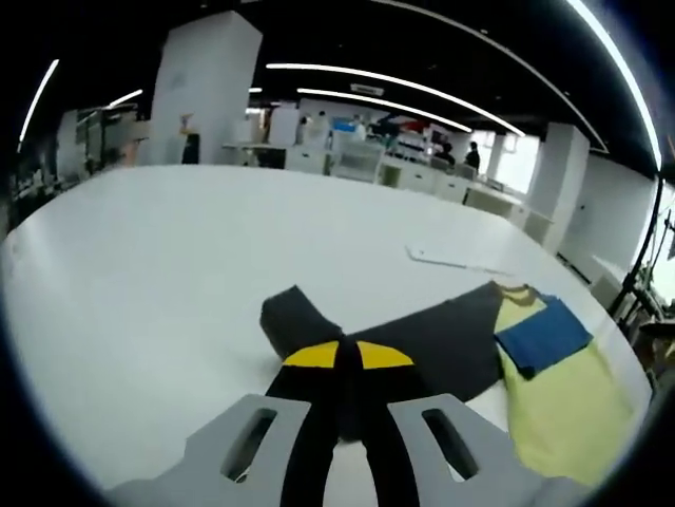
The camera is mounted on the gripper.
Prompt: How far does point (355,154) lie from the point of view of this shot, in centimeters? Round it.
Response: 214 centimeters

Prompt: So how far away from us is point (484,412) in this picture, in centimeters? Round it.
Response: 14 centimeters

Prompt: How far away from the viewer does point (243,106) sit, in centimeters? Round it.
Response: 250 centimeters

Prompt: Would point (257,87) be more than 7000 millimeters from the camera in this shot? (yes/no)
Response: no

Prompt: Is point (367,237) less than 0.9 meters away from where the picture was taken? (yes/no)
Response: yes

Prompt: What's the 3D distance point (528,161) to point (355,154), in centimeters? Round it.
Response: 440 centimeters

